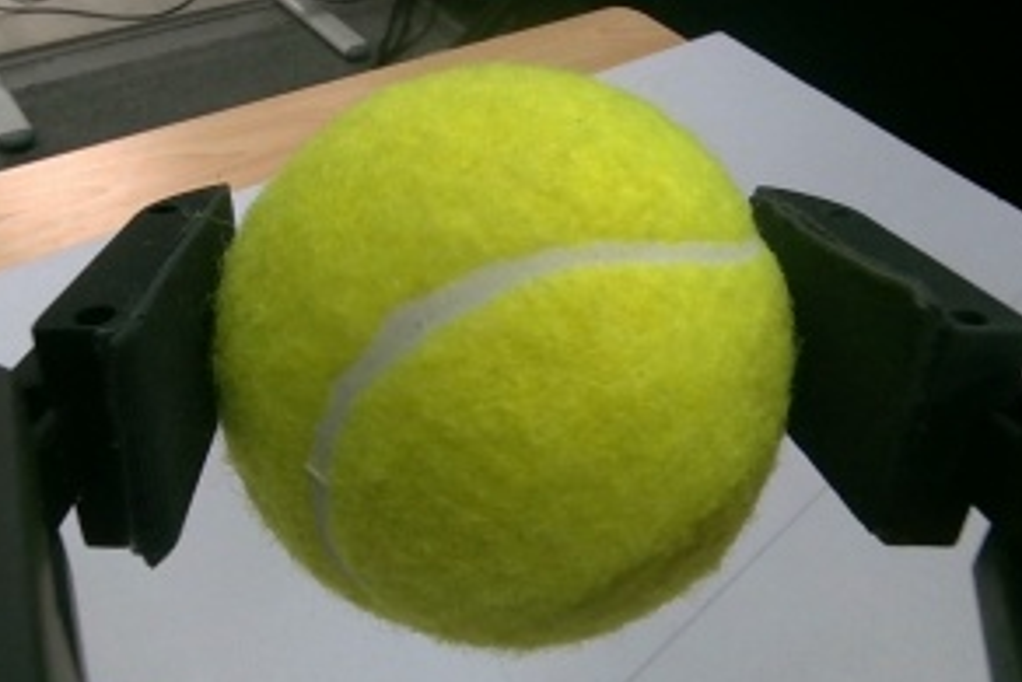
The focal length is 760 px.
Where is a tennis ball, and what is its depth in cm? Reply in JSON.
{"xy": [505, 313], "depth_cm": 7.3}
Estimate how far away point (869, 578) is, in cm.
30.8
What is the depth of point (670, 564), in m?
0.08
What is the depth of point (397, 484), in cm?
7.7
